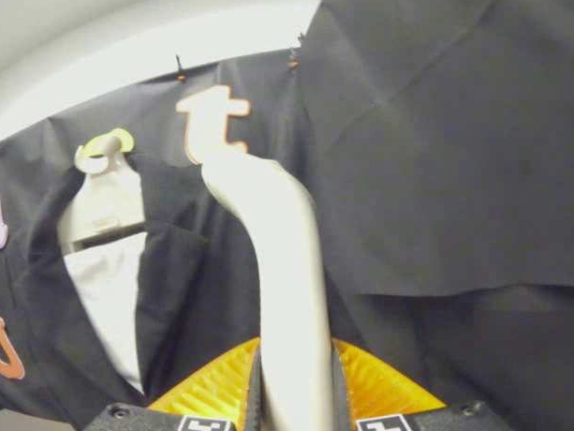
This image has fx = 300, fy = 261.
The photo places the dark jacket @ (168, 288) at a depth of 10.2 inches.
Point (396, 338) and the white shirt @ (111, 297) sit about 24.6 inches from each other.
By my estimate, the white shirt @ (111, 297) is 10.5 inches from the camera.
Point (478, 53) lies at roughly 10.1 inches from the camera.
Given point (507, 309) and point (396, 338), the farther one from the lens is point (396, 338).
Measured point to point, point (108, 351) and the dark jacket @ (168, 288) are 4.7 inches apart.
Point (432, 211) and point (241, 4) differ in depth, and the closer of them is point (432, 211).
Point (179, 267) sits 10.5 inches from the camera.
